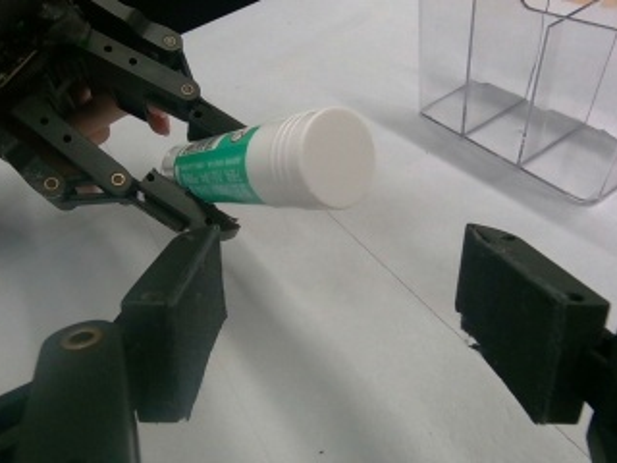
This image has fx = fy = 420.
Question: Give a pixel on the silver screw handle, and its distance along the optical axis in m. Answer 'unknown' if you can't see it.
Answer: unknown

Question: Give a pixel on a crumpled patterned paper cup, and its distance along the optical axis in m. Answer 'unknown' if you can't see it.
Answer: unknown

Question: Verify: the surface at (238, 363) has smaller depth from the camera than the surface at (517, 431).
Answer: no

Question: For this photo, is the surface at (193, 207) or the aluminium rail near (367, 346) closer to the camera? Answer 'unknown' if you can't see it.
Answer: unknown

